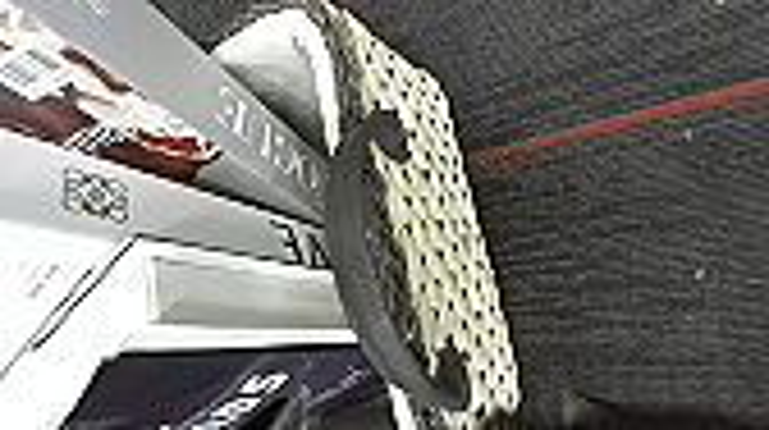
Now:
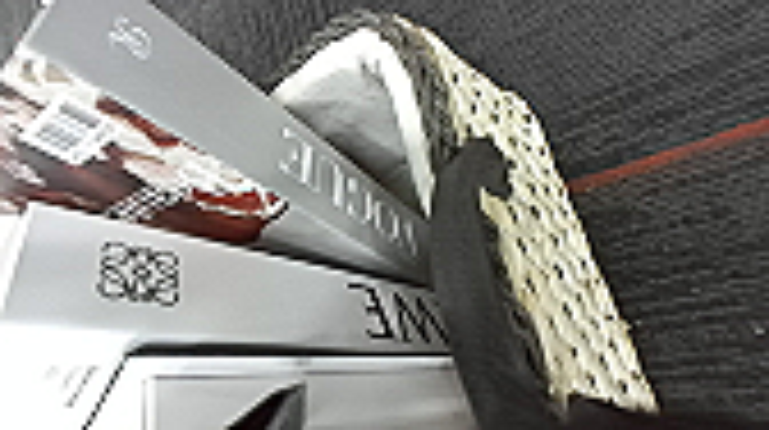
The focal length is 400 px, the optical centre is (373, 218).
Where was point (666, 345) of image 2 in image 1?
[520, 288]
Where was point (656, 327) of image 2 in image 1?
[516, 274]
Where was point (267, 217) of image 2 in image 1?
[203, 160]
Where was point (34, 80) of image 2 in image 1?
[6, 25]
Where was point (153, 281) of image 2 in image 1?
[106, 202]
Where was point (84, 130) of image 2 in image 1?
[44, 70]
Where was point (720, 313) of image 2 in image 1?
[559, 265]
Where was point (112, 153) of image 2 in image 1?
[70, 93]
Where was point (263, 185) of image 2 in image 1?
[203, 134]
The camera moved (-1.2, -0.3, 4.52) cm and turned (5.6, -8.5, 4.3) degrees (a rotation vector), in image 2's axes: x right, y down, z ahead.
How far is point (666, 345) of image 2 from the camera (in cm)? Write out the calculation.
Match in image 1: (520, 288)
Lens distortion: small
Corrected for the turn = (520, 288) rotated by (-5.6, 8.5, -4.3) degrees = (603, 321)
Disparity in x = 603 - 666 = -63 px
Pixels from centre = 603 - 373 = 230 px
Depth = (focal length · move right - pixels from centre · move ahead) / disparity = (400 · (-1.2) - 230 · 4.52) / (-63) = (-480 - 1039.6) / (-63) = -1519.6 / (-63) = 24.1 cm
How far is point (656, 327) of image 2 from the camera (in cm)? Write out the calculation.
Match in image 1: (516, 274)
Lens distortion: small
Corrected for the turn = (516, 274) rotated by (-5.6, 8.5, -4.3) degrees = (596, 306)
Disparity in x = 596 - 656 = -60 px
Pixels from centre = 596 - 373 = 223 px
Depth = (focal length · move right - pixels from centre · move ahead) / disparity = (400 · (-1.2) - 223 · 4.52) / (-60) = (-480 - 1007.96) / (-60) = -1487.96 / (-60) = 24.8 cm
